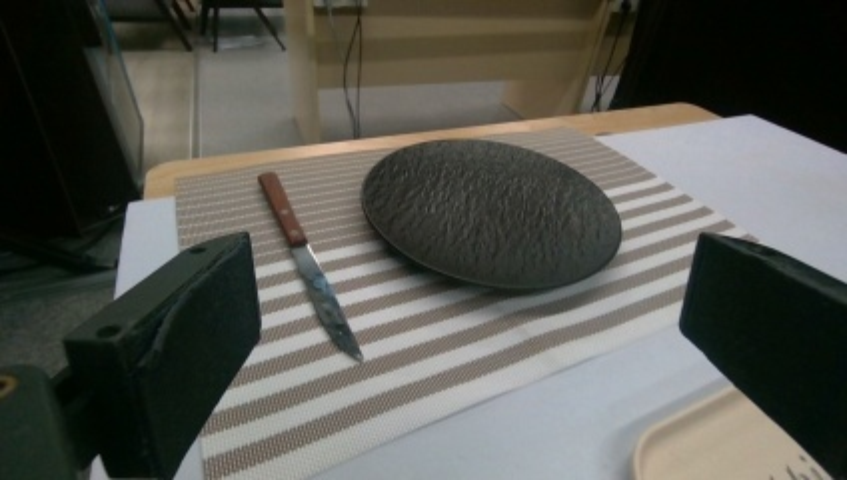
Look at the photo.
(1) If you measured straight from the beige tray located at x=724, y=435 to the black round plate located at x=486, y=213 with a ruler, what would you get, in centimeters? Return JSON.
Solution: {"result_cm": 21.3}
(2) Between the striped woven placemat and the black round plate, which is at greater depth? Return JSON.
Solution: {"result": "black round plate"}
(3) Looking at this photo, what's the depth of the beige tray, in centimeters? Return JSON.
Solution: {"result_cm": 22.8}
